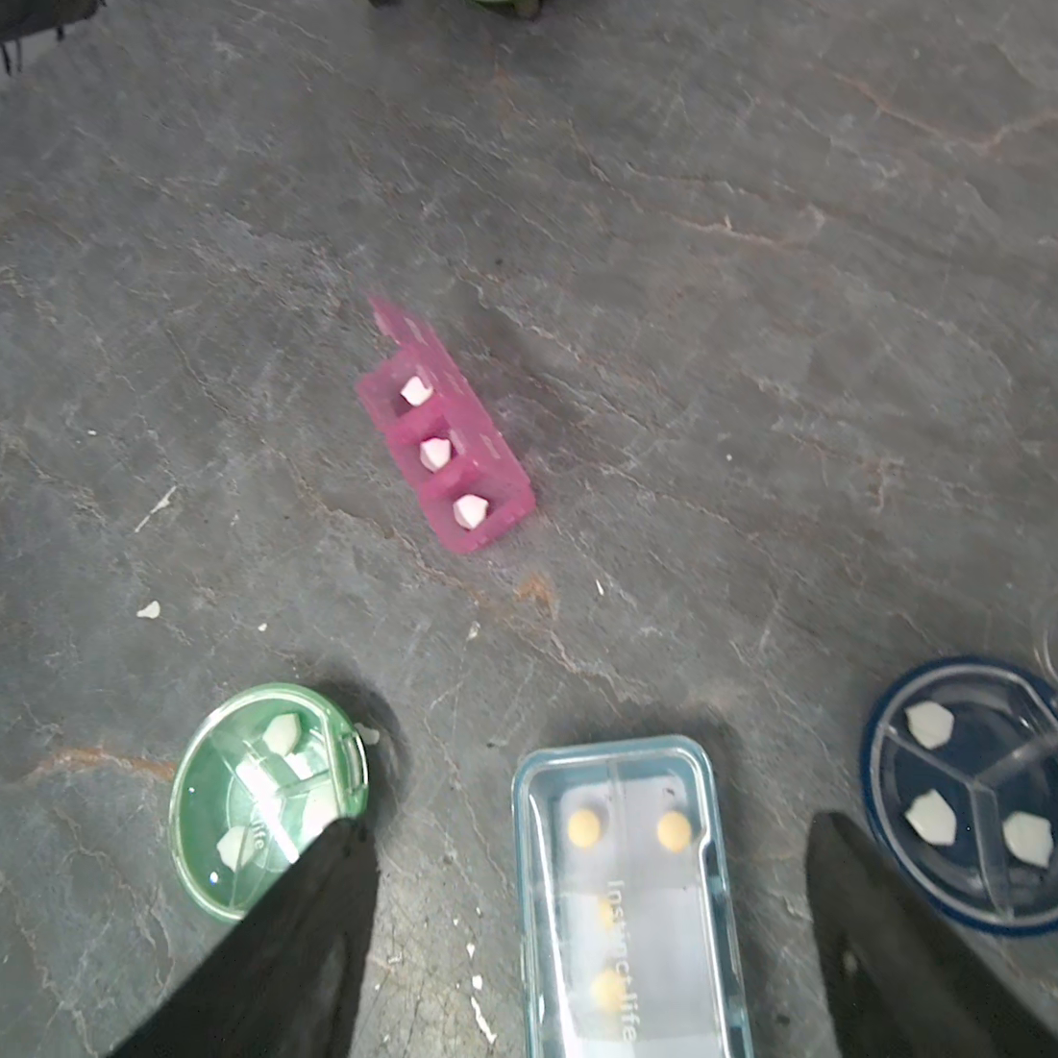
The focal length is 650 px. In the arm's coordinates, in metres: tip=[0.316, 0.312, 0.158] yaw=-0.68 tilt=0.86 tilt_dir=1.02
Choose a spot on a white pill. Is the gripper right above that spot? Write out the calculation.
White pill: pixel (467, 511)
Where the gripper would land: (647, 799)
Offset right in the picture ≈ -0.071 m
Offset up in the picture ≈ 0.099 m
Picture right, in the arm's axes = (cos(yaw), sin(yaw)) = (cos(-0.68), sin(-0.68)) = (0.778, -0.629)
Picture up, in the arm's axes = (-sin(yaw), cos(yaw)) = (0.629, 0.778)
Move = offset right · picture right + offset up · picture up = -0.071 · (0.778, -0.629) + 0.099 · (0.629, 0.778) = (0.007, 0.122) m
Goal = tip + move = (0.316, 0.312) + (0.007, 0.122) = (0.323, 0.434) m
Distance to move = √(0.007² + 0.122²) = 0.122 m
Lined up (within 0.02 m)? 0.122 ≥ 0.02, so no
